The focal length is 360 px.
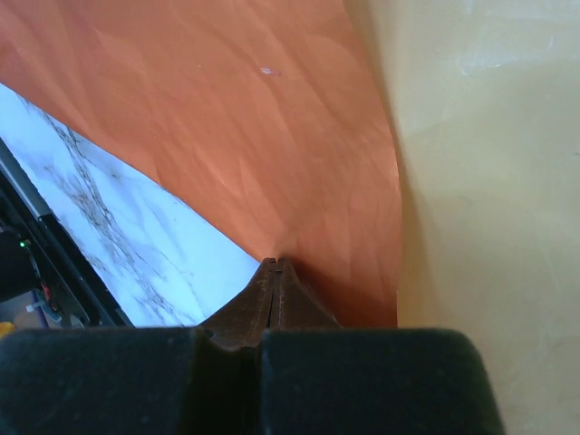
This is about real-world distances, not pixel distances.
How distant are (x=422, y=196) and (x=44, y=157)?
28.6cm

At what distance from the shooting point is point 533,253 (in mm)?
93

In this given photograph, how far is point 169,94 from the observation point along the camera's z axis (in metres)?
0.152

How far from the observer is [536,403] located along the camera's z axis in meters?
0.107

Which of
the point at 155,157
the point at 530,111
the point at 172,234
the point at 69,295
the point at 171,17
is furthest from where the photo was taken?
the point at 69,295

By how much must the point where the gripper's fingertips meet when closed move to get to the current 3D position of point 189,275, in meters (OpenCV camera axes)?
(-0.052, 0.012, 0.053)

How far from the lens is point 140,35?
0.149 metres

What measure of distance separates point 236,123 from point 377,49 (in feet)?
0.196

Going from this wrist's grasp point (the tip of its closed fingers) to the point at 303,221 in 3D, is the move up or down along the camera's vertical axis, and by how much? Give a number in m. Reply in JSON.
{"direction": "up", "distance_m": 0.019}

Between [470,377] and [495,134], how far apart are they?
0.253 feet

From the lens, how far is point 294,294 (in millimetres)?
101

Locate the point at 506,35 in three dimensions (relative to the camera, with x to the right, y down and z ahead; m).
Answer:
(0.050, -0.043, 0.082)

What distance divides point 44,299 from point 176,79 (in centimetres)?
34.7

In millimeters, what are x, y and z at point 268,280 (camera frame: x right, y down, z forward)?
(-8, 20, 115)

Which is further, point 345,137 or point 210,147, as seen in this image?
point 210,147

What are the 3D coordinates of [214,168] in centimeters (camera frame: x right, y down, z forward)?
(-3.3, -2.2, 15.2)

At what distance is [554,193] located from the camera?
0.086 meters

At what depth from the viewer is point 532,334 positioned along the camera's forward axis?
3.96 inches

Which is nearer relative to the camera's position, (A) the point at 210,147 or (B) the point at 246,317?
(B) the point at 246,317

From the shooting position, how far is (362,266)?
4.91 inches

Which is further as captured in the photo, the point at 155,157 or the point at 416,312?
the point at 155,157

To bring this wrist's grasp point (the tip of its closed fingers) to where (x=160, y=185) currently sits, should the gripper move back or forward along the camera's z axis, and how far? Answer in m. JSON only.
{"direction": "forward", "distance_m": 0.036}

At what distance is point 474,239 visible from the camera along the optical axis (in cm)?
10.1

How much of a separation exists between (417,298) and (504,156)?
5.3cm

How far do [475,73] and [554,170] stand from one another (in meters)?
0.030

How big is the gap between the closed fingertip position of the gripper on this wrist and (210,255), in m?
0.049

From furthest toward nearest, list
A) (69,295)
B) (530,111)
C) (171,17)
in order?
(69,295) > (171,17) > (530,111)
